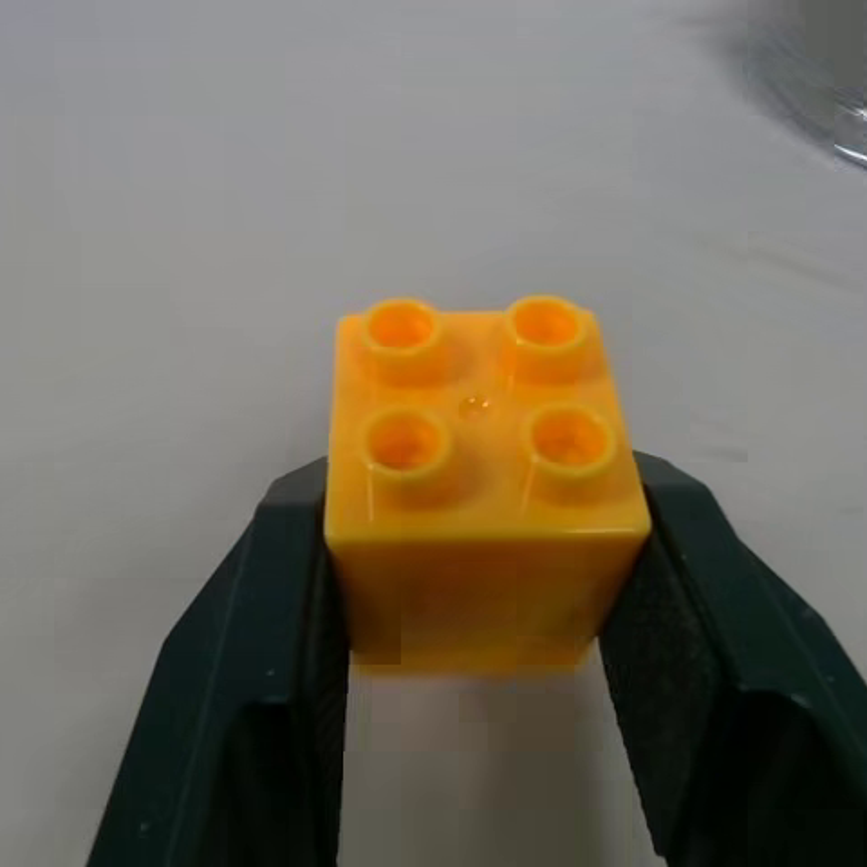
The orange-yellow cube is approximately 32mm in width.
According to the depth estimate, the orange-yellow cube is 70mm from the camera.
